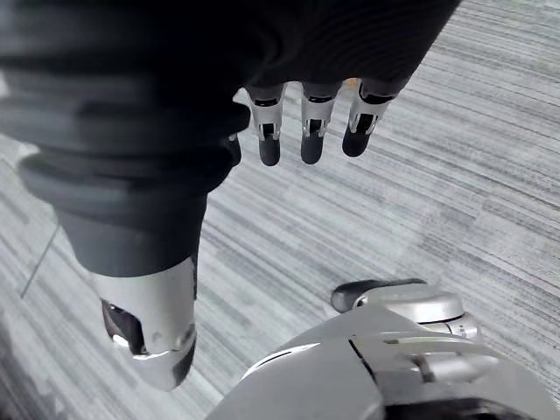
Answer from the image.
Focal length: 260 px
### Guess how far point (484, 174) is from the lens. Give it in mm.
Looks like 533 millimeters.

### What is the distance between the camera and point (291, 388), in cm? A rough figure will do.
The camera is 12 centimeters from point (291, 388).

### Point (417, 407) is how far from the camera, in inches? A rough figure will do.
It's about 5 inches away.

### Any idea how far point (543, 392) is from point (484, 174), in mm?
approx 517 millimeters

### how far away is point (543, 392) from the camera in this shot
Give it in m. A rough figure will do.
0.14 meters.

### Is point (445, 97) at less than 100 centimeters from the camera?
yes

